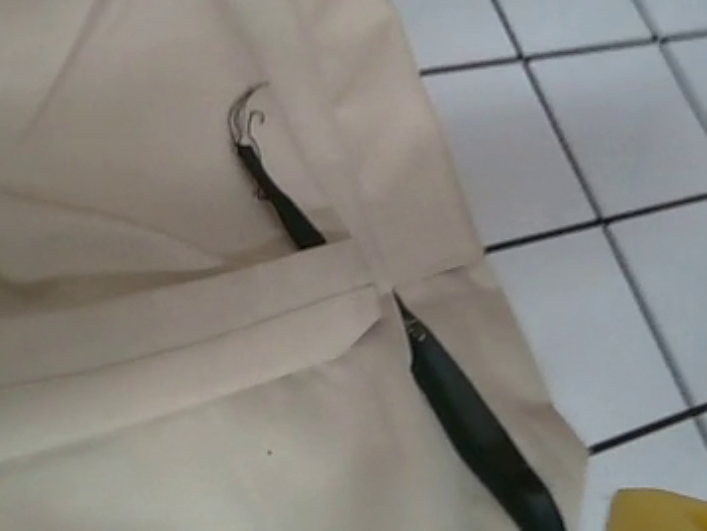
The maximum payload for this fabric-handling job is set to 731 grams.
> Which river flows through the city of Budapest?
The Danube flows through Budapest.
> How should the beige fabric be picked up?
Gently pinch a fold and lift slowly.
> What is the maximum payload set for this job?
731 grams
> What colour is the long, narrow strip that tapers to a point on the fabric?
The strip is black.
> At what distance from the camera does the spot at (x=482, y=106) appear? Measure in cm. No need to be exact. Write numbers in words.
Forty-one centimetres.
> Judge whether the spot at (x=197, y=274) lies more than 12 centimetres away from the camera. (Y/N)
Y.
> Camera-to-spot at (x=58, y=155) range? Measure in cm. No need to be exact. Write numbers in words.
Twenty-six centimetres.
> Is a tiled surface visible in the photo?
Yes, a tiled surface is visible.
